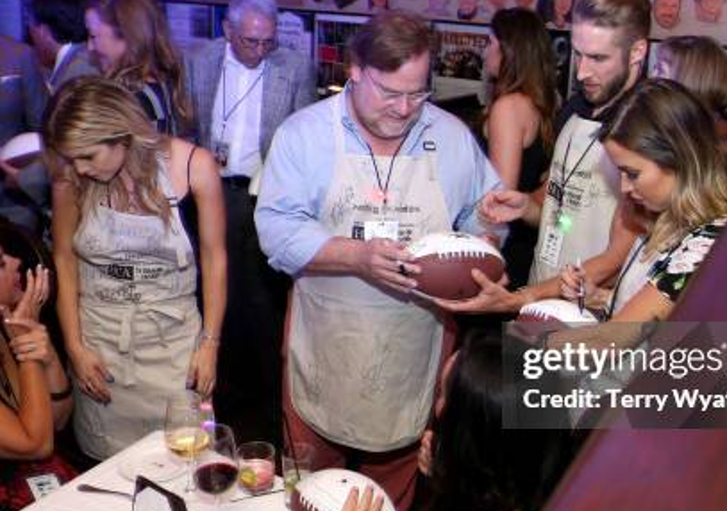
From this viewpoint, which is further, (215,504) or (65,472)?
(65,472)

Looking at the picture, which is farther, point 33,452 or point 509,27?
point 509,27

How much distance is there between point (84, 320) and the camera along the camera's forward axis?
9.39 feet

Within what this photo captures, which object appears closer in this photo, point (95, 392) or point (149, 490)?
point (149, 490)

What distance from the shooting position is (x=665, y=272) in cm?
185

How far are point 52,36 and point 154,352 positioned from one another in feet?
8.19

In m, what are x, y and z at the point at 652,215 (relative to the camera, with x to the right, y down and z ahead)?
(0.93, -0.13, 2.35)

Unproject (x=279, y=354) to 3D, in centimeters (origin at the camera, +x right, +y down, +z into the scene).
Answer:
(-49, 58, 446)

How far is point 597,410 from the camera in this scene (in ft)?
1.39

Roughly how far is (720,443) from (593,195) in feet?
8.70

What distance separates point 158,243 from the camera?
272 cm

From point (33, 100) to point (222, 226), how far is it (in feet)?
8.26

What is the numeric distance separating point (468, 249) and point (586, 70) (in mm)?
889

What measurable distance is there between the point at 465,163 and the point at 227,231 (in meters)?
2.02

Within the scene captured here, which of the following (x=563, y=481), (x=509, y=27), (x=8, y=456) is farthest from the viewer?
(x=509, y=27)

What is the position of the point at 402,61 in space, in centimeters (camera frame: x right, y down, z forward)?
(13, -62, 237)

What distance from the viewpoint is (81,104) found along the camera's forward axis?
8.47ft

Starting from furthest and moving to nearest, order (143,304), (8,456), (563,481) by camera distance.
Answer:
1. (143,304)
2. (8,456)
3. (563,481)

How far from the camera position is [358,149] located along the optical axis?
8.49 feet

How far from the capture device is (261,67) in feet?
14.8

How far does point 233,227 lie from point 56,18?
153 cm

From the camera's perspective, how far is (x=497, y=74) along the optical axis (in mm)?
3953

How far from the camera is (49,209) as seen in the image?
382 centimetres
